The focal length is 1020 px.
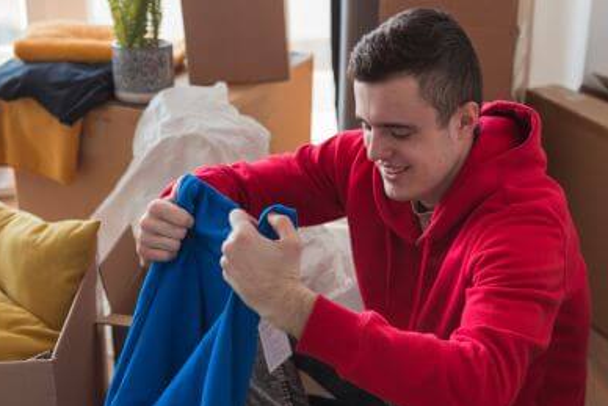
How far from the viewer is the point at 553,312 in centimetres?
133

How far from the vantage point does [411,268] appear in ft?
5.39

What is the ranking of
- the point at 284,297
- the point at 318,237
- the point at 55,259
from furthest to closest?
the point at 318,237 → the point at 55,259 → the point at 284,297

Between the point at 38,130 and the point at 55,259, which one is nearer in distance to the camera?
the point at 55,259

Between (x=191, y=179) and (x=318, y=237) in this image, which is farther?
(x=318, y=237)

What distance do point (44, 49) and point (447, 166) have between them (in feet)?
4.52

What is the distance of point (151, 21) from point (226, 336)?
1.37m

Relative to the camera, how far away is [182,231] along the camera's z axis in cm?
135

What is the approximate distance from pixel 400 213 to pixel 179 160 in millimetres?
704

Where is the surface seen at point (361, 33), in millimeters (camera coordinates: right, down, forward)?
(145, -428, 2568)

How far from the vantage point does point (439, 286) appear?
148 cm

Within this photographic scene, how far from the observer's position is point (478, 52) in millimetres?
2326

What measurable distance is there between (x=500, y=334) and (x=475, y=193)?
0.91 feet

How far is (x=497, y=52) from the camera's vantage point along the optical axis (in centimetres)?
233

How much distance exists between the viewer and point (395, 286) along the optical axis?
1670 mm

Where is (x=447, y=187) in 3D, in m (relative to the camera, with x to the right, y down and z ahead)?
(0.21, -0.02, 1.52)

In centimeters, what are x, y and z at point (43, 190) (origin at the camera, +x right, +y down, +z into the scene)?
(-65, -3, 252)

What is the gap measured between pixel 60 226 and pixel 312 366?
0.53m

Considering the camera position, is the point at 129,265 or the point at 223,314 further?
the point at 129,265

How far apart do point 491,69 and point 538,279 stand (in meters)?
1.14

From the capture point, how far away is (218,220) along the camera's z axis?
52.7 inches

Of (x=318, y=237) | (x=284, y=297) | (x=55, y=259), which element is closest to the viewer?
(x=284, y=297)

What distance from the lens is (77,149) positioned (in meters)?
2.44
